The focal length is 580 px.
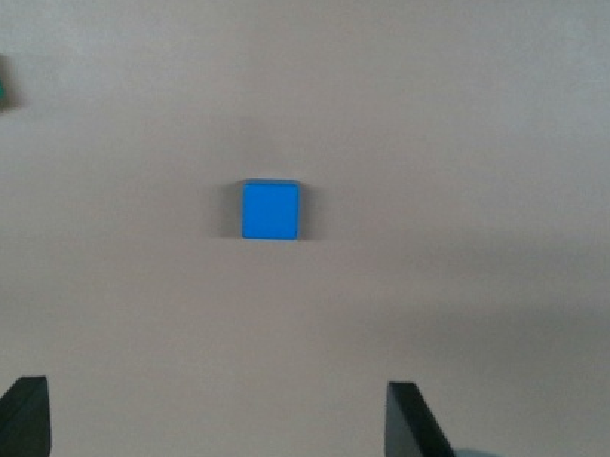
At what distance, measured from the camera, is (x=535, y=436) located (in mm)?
618

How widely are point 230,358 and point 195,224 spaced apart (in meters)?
0.142

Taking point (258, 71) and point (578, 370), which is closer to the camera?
point (258, 71)

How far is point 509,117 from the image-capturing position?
1.802 feet

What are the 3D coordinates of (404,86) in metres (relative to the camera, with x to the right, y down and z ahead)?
(0.093, -0.133, 0.539)

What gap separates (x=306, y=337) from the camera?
0.588 metres

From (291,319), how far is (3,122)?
0.344 metres

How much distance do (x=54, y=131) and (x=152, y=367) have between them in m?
0.257

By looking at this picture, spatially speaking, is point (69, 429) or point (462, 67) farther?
point (69, 429)

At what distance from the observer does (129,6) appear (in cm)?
51.5

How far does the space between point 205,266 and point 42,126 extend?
210 millimetres

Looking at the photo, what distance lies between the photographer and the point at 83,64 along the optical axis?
525 mm

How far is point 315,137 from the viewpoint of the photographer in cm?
54.6

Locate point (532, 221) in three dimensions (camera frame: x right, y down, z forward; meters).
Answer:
(0.218, -0.007, 0.571)

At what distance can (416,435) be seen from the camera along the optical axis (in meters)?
0.126

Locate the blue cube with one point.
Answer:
[272,208]

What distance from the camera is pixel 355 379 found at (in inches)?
23.58
